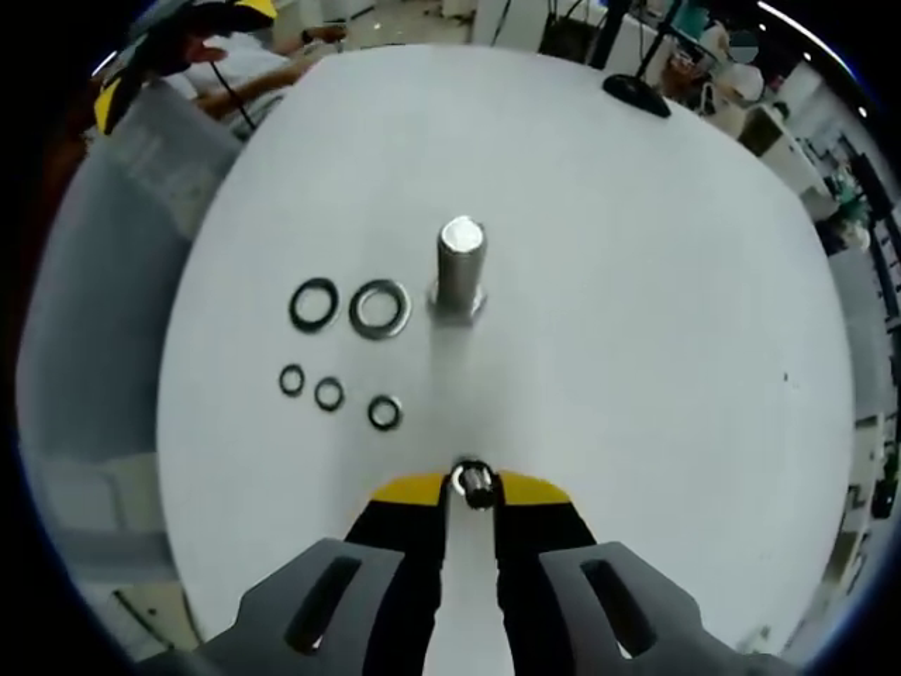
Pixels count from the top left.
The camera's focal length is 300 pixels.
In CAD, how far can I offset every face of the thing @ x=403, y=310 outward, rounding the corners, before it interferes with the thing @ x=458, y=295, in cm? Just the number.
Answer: 1.3
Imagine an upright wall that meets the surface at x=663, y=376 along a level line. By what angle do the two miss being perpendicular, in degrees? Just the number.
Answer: 0
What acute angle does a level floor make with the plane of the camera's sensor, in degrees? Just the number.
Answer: 15
